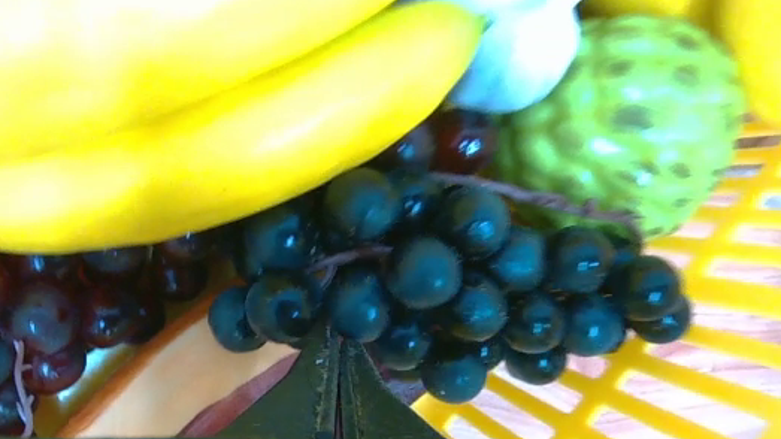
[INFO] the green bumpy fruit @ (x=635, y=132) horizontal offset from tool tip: 3 inches right
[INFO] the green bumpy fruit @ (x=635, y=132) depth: 6 inches
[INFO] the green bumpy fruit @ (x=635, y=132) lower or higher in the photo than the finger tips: higher
